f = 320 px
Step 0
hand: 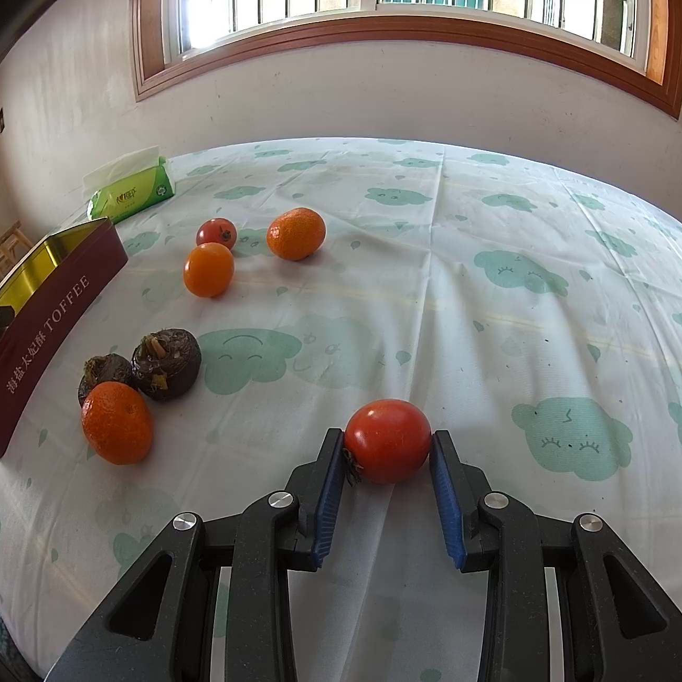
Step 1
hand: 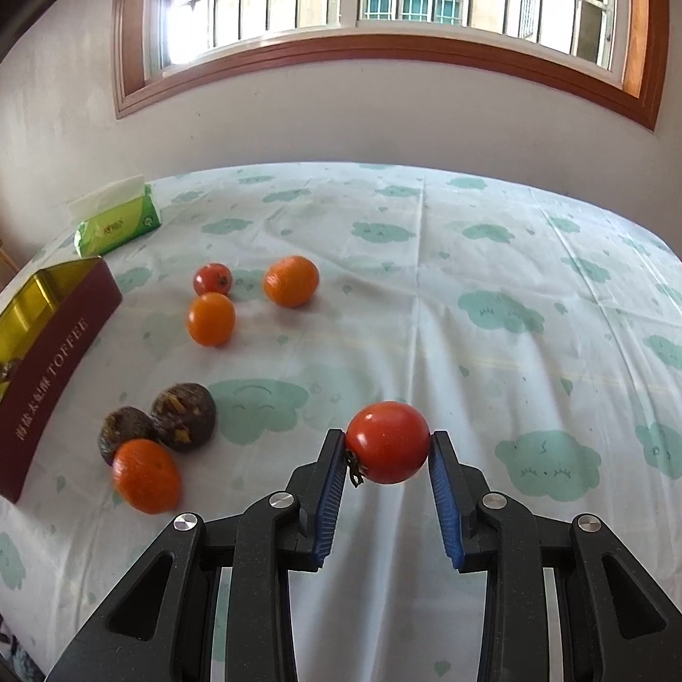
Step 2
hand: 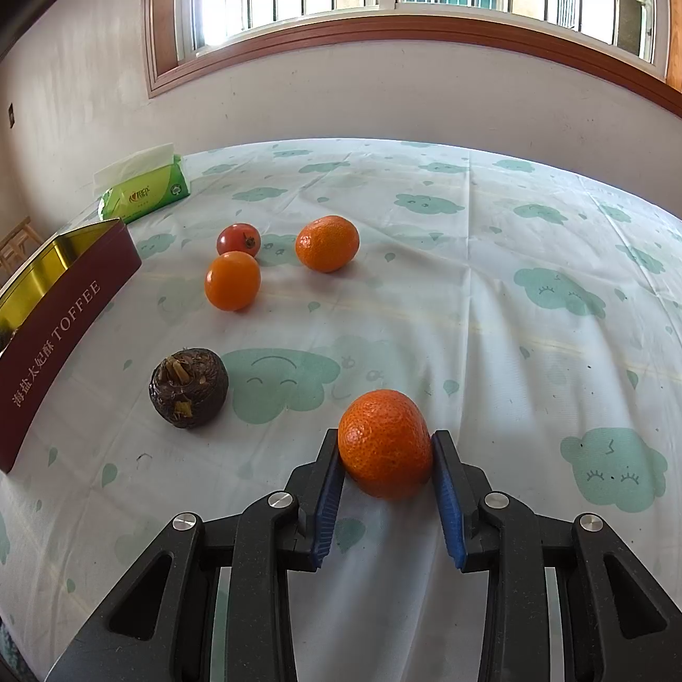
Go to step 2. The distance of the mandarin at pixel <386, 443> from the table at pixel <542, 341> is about 118 millimeters.
